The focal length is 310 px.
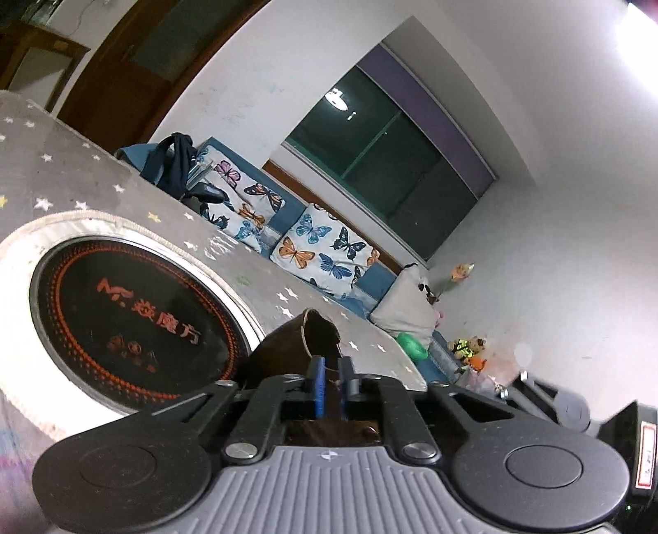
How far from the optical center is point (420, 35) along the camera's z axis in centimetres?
176.3

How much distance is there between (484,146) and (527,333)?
2.03 meters

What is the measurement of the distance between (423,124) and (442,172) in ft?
1.92

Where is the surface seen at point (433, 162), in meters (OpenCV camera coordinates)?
(1.092, -1.347, 2.926)

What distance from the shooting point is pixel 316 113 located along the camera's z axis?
2433mm

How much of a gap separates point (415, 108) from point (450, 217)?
1313mm

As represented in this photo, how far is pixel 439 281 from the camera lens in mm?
3102

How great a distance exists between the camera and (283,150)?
2419 millimetres

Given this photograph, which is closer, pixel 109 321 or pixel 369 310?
pixel 109 321

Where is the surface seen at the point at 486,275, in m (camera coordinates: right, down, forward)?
(1.484, -0.138, 2.646)

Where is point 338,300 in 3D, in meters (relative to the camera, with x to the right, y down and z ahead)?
(0.055, 0.075, 2.078)

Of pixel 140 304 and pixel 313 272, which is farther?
pixel 313 272

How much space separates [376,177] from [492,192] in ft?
4.76

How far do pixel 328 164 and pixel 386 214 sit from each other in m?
0.81

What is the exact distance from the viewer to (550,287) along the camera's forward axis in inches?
79.25

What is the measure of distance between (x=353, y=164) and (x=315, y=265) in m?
1.36

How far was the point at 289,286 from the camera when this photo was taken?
0.59 m

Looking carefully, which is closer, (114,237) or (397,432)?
(397,432)

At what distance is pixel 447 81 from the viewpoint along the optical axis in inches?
85.50

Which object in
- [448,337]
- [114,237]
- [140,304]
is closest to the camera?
[140,304]

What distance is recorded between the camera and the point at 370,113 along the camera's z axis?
8.358 feet

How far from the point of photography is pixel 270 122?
181.9cm

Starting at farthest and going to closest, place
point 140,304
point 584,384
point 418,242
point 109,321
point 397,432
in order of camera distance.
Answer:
1. point 418,242
2. point 584,384
3. point 140,304
4. point 109,321
5. point 397,432
